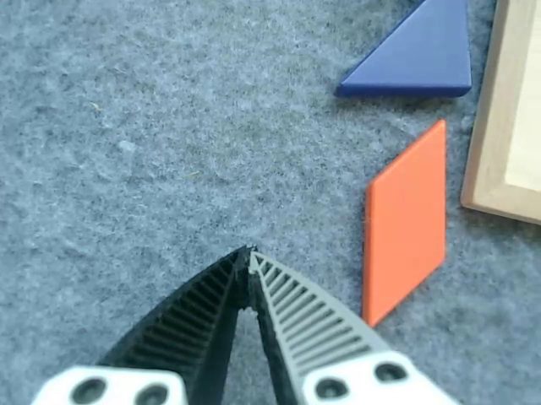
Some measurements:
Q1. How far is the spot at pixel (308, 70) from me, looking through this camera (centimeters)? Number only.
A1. 14.0

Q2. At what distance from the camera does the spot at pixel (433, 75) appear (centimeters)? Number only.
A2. 13.1

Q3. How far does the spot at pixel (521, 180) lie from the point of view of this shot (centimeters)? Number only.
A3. 13.4

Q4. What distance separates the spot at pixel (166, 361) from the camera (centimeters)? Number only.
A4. 8.3

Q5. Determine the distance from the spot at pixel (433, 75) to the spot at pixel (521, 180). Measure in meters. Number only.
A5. 0.048

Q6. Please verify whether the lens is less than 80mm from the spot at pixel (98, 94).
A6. no

